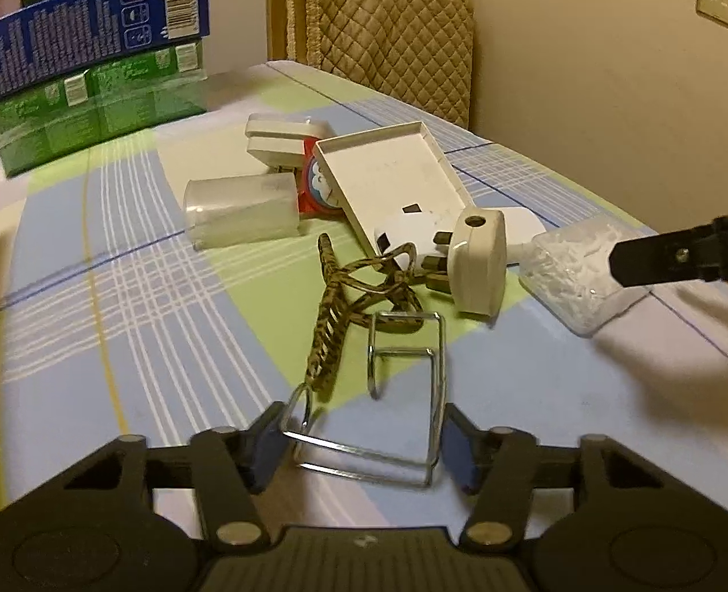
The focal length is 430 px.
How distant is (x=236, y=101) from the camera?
1.618 feet

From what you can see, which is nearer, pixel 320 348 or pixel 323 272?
pixel 320 348

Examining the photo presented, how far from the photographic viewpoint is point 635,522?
0.054 meters

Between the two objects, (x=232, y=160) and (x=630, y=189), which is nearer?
(x=232, y=160)

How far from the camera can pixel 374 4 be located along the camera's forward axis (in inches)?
25.22

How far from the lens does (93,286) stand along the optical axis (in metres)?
0.229

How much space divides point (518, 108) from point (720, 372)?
83.2cm

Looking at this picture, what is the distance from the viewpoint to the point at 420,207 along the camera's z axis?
0.889ft

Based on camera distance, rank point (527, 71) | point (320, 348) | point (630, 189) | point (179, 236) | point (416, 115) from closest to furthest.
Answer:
1. point (320, 348)
2. point (179, 236)
3. point (416, 115)
4. point (630, 189)
5. point (527, 71)

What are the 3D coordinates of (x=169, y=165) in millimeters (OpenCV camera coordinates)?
(-178, -120, 351)

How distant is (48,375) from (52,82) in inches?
13.88

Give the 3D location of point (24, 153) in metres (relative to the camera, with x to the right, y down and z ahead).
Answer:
(-0.379, -0.162, 0.348)

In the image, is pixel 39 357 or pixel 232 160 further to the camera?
pixel 232 160

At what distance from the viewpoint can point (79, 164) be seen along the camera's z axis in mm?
363

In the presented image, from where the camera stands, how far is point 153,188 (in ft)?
1.048

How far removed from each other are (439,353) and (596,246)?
4.86 inches

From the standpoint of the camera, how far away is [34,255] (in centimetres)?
25.1

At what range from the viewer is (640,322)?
0.713ft

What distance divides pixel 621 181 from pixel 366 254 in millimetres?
738

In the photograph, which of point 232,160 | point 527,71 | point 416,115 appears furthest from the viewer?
point 527,71

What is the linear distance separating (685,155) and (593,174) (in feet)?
0.717

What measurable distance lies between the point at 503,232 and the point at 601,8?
75.7 cm

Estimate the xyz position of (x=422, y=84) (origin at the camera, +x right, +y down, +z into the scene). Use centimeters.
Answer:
(11.8, -42.8, 78.9)
